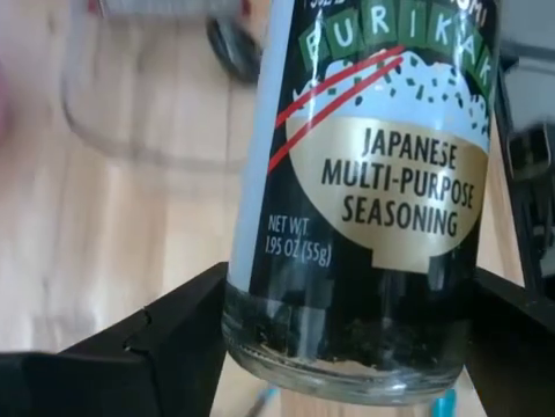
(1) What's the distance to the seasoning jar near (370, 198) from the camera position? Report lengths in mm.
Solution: 70 mm
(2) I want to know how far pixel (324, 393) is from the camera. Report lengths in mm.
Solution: 70 mm
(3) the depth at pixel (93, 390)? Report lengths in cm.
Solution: 4.6 cm
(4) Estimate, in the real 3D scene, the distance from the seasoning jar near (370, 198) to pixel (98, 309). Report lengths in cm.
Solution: 26.2 cm
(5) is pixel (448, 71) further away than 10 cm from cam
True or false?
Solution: false
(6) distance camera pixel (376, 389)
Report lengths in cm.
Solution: 7.0 cm
